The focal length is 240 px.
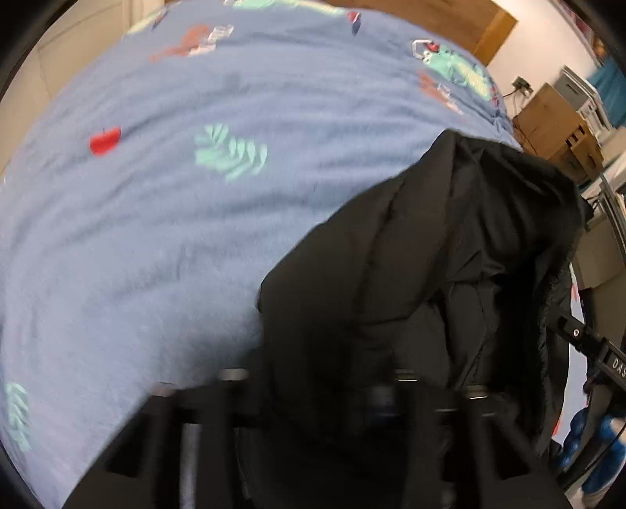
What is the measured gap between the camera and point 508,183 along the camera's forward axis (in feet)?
0.459

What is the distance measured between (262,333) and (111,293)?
0.407 ft

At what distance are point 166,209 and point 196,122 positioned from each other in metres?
0.123

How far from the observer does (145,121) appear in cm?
19.5

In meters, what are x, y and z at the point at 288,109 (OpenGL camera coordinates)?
(-0.035, 0.192, -0.248)

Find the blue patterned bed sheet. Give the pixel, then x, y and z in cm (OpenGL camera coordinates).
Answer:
(156, 234), at (-12.7, 2.5, -15.8)

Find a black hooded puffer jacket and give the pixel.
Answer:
[430,274]

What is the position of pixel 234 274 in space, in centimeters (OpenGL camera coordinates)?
(-5.9, -0.6, -16.4)

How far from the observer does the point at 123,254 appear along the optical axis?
14.4 cm

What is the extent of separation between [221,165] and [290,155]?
0.226 ft

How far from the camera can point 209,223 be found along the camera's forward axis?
0.174m

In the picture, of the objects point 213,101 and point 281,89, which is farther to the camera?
point 281,89

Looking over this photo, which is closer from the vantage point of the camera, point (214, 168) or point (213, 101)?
point (214, 168)

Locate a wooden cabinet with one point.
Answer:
(555, 125)

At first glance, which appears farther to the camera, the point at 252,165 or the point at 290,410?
the point at 252,165

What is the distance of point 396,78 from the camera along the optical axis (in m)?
0.363

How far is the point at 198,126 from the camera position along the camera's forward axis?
0.210 m

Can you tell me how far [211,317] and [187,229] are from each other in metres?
0.072

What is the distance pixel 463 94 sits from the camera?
47.6 centimetres

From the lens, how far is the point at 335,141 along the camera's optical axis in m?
0.243
